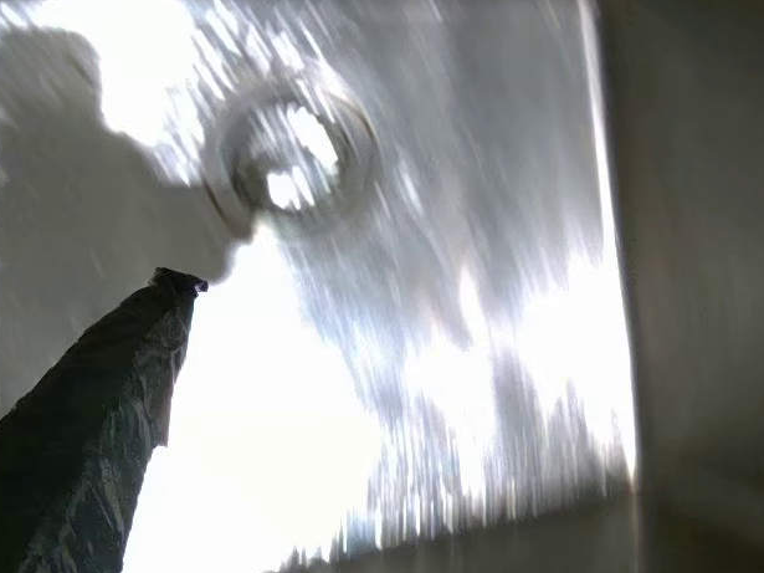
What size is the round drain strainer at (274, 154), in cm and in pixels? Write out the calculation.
Real size ≈ 10.4 cm
Opposite edges: (211, 151), (372, 160)
Apparent size = √((372 - 211)² + (160 - 151)²) = 161 px
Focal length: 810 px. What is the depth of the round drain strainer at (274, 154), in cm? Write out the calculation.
Depth = focal length × real size / apparent size = 810 × 10.4 / 161 = 52.3 cm
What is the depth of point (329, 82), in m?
0.528
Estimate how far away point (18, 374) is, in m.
0.484
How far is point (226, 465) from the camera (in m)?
0.534
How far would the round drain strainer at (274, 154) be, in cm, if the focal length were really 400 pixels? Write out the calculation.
Depth = focal length × real size / apparent size = 400 × 10.4 / 161 = 25.8 cm
